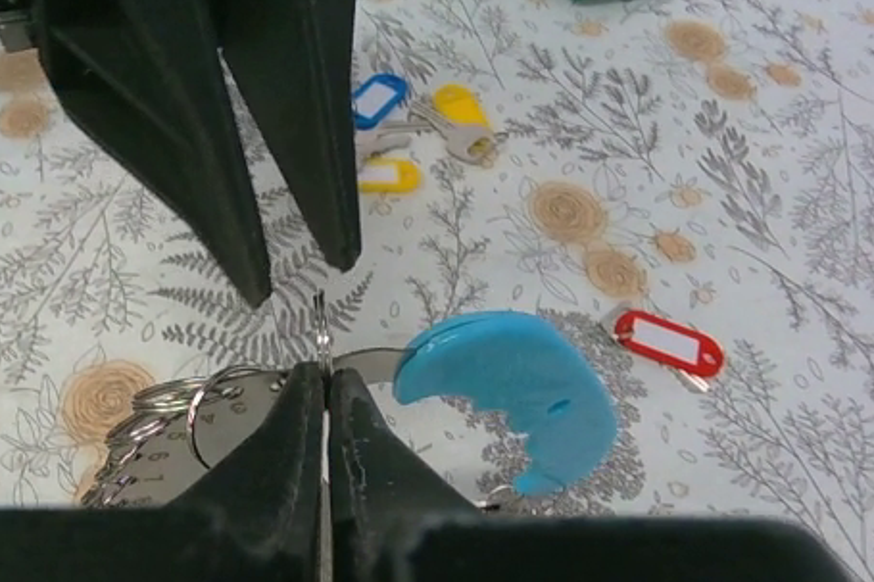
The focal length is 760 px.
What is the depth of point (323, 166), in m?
0.17
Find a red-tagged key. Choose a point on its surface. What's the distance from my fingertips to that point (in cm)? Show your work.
Where the fingertips would meet: pixel (328, 387), depth ≈ 14.9 cm
Red-tagged key: pixel (684, 350), depth ≈ 33.3 cm
Ahead = object depth - fingertip depth = 33.3 - 14.9 = 18.4 cm
Right of the fingertips ≈ 15.8 cm
Down from the fingertips ≈ 0.7 cm
Straight-line distance = √(ahead² + right² + down²) = √(18.4² + 15.8² + 0.7²) = 24.3 cm
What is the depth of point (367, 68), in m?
0.43
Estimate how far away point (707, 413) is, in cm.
32.0
